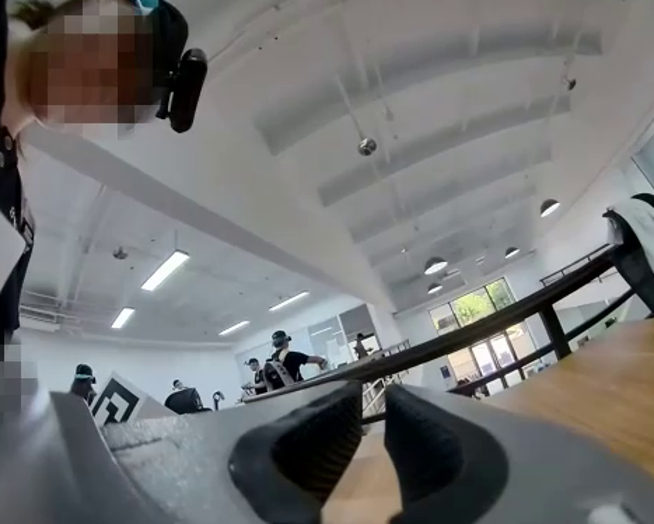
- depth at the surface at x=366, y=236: 15.6 ft
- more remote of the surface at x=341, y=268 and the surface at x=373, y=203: the surface at x=373, y=203
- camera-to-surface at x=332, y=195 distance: 12.0 ft
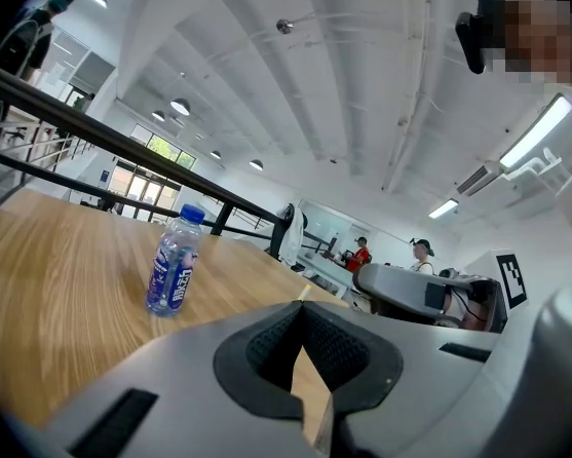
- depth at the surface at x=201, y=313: 1.0 ft
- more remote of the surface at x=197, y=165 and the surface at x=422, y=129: the surface at x=197, y=165
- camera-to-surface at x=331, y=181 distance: 17.0 ft
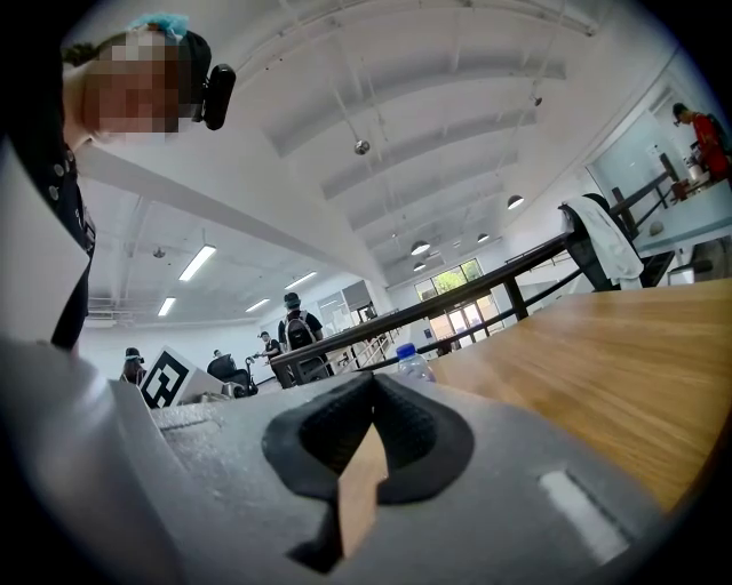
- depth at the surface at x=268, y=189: 5.2 ft
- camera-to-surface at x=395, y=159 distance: 9.8 ft
